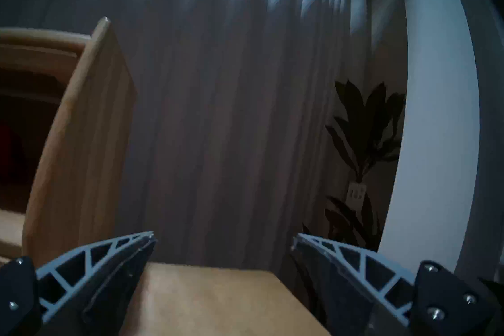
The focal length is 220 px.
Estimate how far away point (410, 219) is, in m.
0.460
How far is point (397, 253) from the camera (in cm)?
47.4
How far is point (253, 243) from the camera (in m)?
1.168
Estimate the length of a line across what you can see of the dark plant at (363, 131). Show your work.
True size ≈ 35.4 cm
Edge pixels: (326, 128), (396, 135)
Apparent size = sqrt((396 - 326)^2 + (135 - 128)^2) = 70 px
